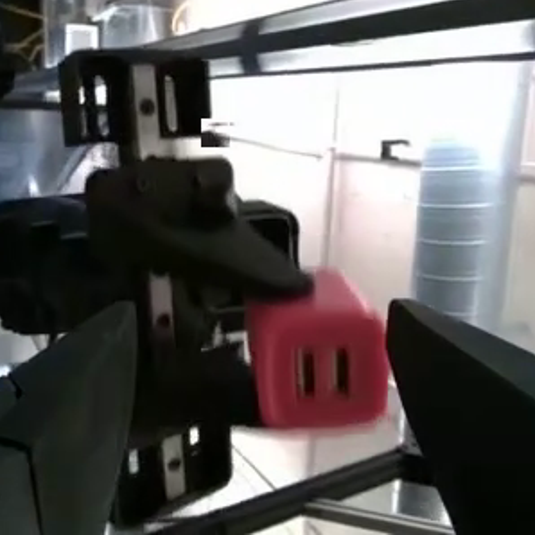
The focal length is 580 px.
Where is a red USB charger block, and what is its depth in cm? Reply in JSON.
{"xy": [318, 356], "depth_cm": 14.8}
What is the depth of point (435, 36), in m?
1.36
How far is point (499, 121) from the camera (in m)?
1.76
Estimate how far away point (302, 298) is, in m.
0.16
